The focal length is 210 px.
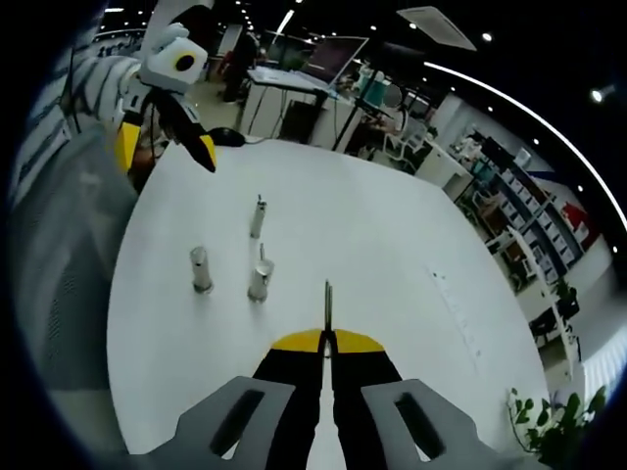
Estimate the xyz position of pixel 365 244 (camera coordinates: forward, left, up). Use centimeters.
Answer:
(38.8, -8.1, -1.0)

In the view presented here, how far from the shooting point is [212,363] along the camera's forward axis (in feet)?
0.539

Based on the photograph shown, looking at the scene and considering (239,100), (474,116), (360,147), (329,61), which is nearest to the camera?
(329,61)

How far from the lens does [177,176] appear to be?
310 mm

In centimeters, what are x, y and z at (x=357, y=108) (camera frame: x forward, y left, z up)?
(165.6, -31.8, 123.2)

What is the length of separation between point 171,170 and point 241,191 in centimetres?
16.2

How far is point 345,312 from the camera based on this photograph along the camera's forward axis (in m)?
0.274

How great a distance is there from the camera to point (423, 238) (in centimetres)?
50.3

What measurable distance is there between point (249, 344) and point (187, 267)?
0.405 ft

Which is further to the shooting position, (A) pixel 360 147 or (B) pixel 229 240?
(A) pixel 360 147

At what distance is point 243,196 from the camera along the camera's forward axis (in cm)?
34.6

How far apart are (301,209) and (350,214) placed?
0.361 ft

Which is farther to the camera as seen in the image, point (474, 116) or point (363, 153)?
point (474, 116)

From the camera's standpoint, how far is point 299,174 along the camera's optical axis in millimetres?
463

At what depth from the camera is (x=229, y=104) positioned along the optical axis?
2641 mm

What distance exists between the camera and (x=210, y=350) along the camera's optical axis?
0.173 m

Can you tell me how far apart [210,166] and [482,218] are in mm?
5024

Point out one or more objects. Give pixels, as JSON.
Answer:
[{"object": "cotter pin", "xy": [328, 305]}]
